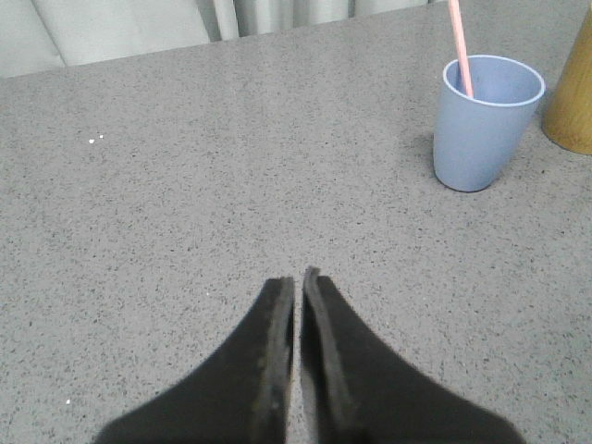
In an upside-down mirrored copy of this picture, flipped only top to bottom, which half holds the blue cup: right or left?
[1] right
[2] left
[1]
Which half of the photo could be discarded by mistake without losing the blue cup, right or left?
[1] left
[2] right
[1]
